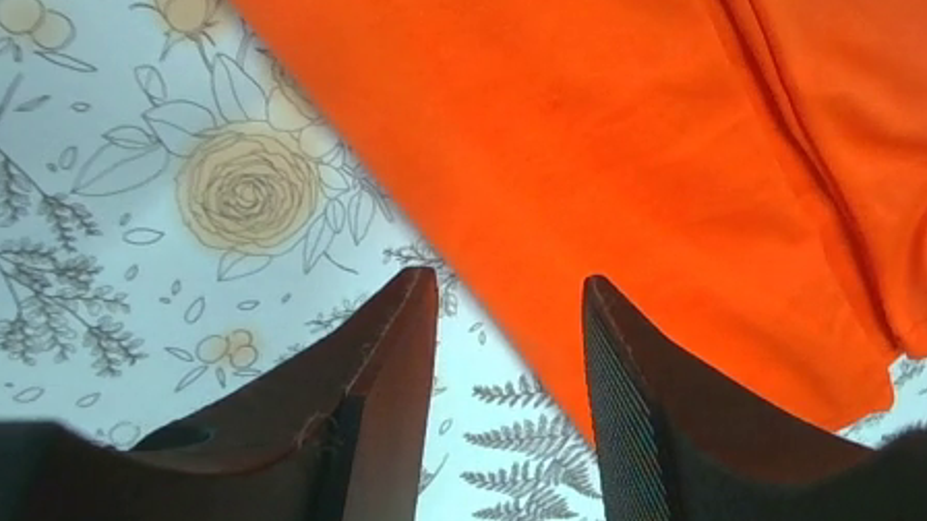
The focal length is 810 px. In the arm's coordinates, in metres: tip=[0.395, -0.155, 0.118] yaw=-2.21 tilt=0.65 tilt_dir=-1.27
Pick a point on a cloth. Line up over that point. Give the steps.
Cloth: pixel (642, 25)
Where the gripper would land: (367, 143)
Error right in the picture ~ 0.086 m
Error up in the picture ~ 0.029 m
Picture right, in the arm's axes = (cos(yaw), sin(yaw)) = (cos(-2.21), sin(-2.21)) = (-0.597, -0.803)
Picture up, in the arm's axes = (-sin(yaw), cos(yaw)) = (0.803, -0.597)
Move = error right * picture right + error up * picture up = 0.086 * (-0.597, -0.803) + 0.029 * (0.803, -0.597) = (-0.028, -0.086) m
Goal = tip + move = (0.395, -0.155) + (-0.028, -0.086) = (0.367, -0.241) m
Length of the move = sqrt((-0.028)**2 + (-0.086)**2) = 0.090 m
Already lined up (within 0.02 m)? 0.090 >= 0.02, so no
